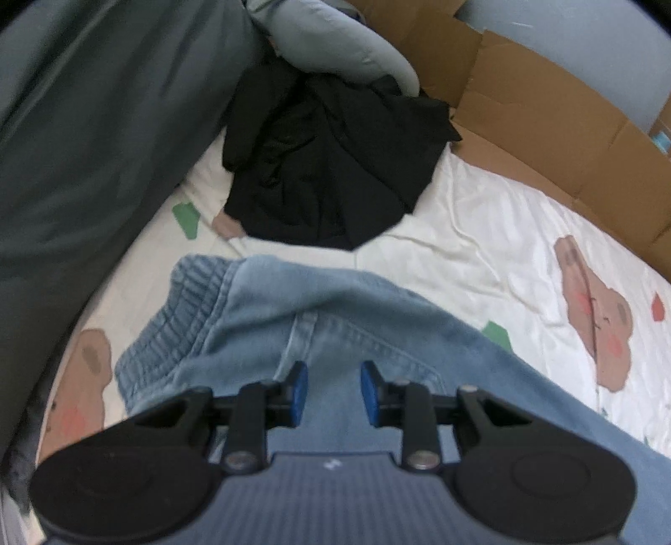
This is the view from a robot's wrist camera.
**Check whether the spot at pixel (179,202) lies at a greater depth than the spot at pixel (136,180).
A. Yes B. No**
A.

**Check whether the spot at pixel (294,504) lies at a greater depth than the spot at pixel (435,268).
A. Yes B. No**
B.

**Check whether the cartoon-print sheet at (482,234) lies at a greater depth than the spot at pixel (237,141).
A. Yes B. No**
A.

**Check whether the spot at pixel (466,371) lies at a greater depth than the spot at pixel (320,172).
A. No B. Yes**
A.

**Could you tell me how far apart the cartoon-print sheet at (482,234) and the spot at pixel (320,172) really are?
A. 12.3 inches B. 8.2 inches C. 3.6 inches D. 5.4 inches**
B.

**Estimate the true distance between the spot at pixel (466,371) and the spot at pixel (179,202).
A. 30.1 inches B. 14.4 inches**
B.

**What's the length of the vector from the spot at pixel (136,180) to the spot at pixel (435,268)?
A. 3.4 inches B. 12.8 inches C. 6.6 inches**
B.

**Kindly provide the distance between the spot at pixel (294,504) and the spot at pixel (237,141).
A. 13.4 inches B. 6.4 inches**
A.

